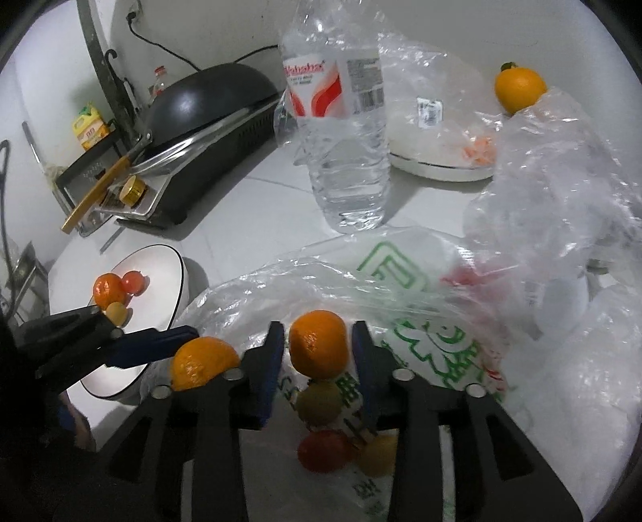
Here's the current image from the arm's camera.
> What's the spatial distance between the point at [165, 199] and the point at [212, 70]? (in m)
Roughly 0.283 m.
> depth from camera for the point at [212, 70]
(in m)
Roughly 0.322 m.
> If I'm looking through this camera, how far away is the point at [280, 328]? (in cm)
It's 11.5 cm away.
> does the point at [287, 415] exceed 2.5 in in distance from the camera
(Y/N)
Y.
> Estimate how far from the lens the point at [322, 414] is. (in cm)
Maybe 11.6 cm.
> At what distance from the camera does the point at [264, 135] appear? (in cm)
It's about 42.5 cm away.
